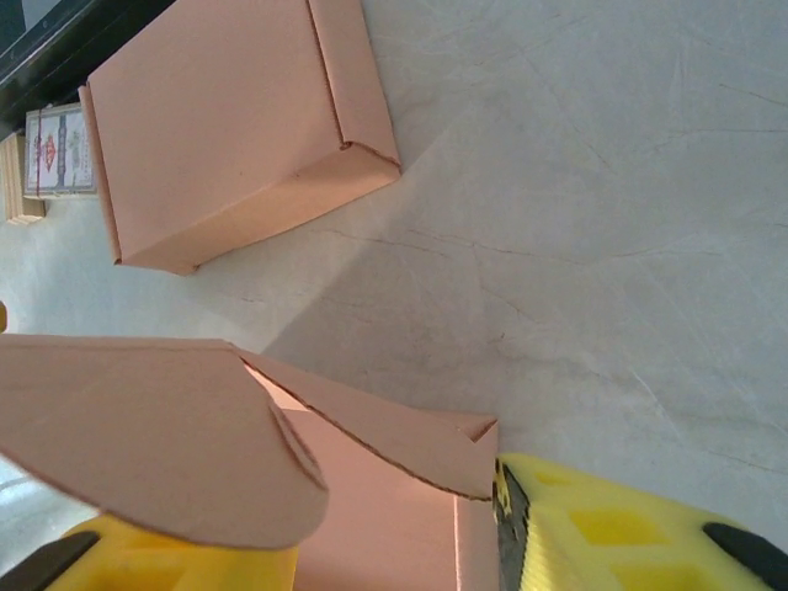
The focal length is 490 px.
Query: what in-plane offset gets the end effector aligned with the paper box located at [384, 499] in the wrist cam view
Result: 0.4 centimetres to the left, 10.5 centimetres down
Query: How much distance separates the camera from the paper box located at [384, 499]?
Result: about 21.8 centimetres
